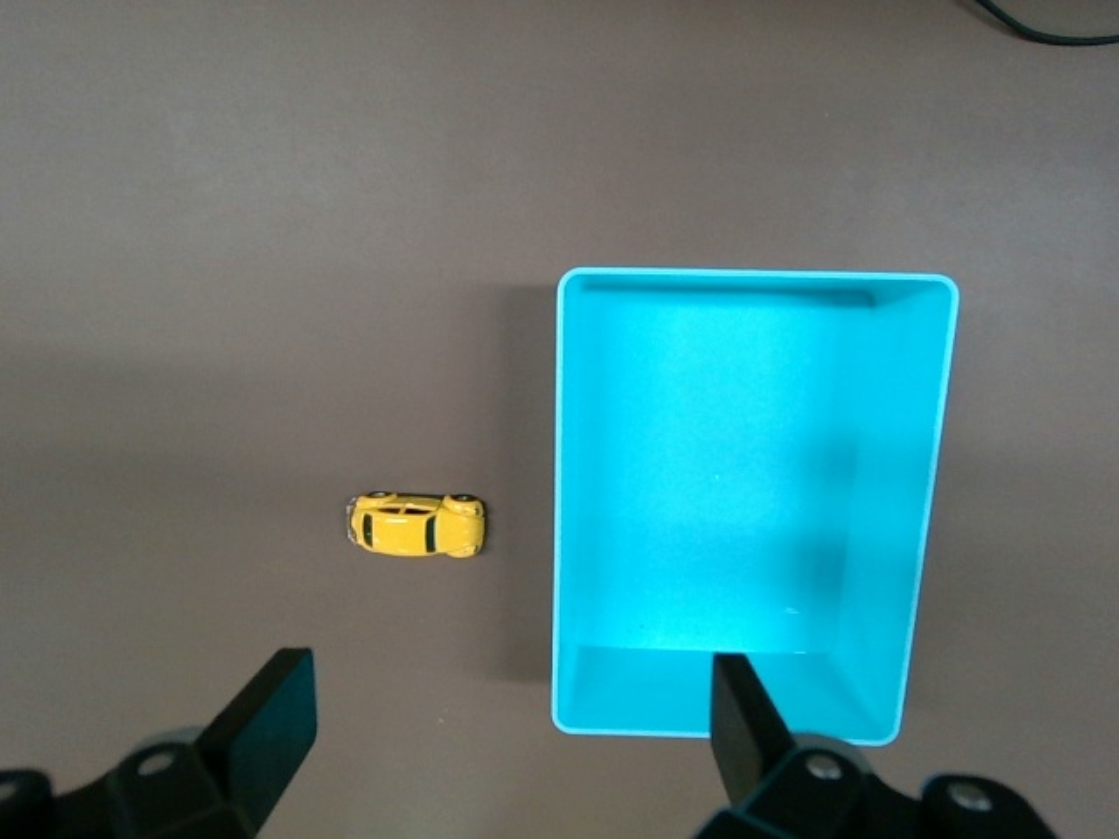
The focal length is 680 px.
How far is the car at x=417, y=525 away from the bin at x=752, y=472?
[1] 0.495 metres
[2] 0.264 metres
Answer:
2
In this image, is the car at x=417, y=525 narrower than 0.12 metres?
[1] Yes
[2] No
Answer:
1
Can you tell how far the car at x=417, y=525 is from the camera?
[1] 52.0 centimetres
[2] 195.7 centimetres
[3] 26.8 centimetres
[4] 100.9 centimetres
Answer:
1
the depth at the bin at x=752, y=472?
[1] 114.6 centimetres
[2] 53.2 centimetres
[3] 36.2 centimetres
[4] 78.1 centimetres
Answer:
2
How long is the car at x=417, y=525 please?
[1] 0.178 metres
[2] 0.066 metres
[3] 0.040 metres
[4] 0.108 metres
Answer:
4
